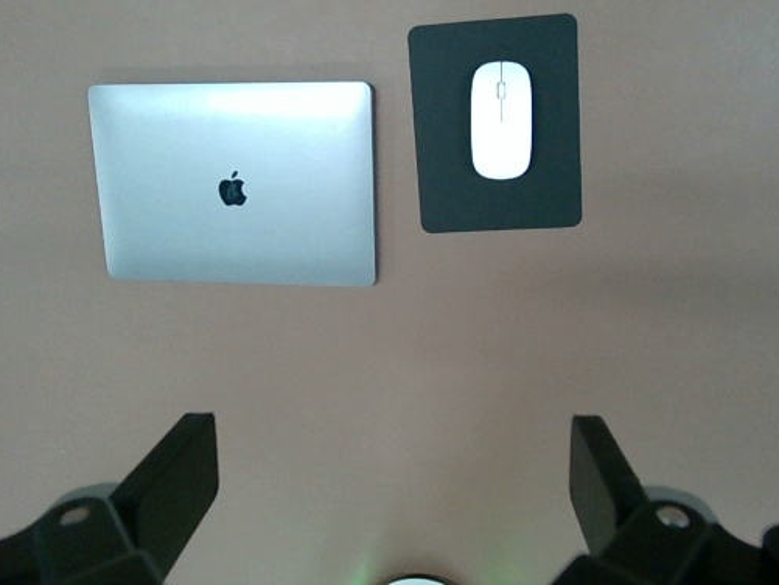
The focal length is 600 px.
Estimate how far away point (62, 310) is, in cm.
69.4
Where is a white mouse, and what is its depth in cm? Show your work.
Position in the image: (499, 86)
Opposite edges: (501, 61), (501, 179)
Span in the image = 179 - 61 = 118 px
Physical span: about 11.5 cm
Distance = focal length * physical span / span in the image = 600 * 11.5 / 118 = 58.5 cm
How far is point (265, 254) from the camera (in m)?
0.650
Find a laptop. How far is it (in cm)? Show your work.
Position in the image: (230, 181)
Opposite edges: (98, 186), (371, 183)
Span in the image = sqrt((371 - 98)^2 + (186 - 183)^2) = 273 px
Physical span: about 30.4 cm
Distance = focal length * physical span / span in the image = 600 * 30.4 / 273 = 66.8 cm
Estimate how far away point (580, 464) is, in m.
0.142
